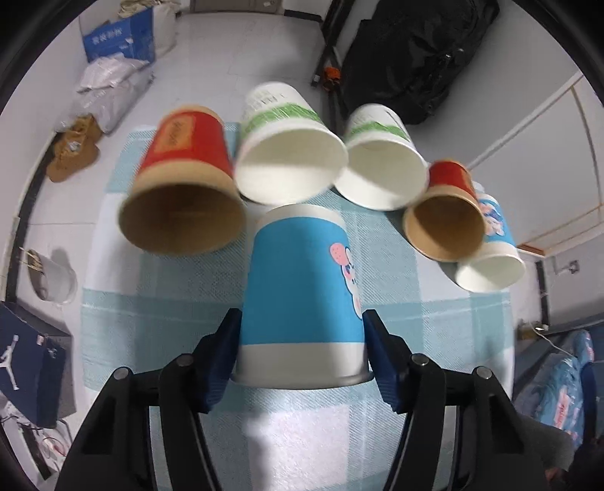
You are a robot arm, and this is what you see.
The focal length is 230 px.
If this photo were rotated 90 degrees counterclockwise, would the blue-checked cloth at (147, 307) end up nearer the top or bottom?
bottom
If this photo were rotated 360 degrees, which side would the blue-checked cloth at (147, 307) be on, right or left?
left
